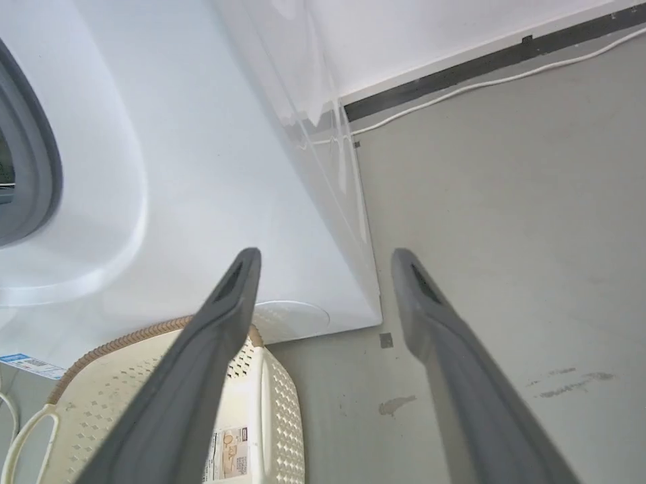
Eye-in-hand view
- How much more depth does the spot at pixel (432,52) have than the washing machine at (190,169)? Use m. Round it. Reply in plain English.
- The spot at pixel (432,52) sits deeper in the scene than the washing machine at (190,169), by 0.44 metres.
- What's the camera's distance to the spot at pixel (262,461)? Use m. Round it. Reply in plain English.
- The camera sees the spot at pixel (262,461) at a depth of 0.26 metres.
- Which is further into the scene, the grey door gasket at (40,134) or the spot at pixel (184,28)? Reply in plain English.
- Of the grey door gasket at (40,134) and the spot at pixel (184,28), the camera is farther from the grey door gasket at (40,134).
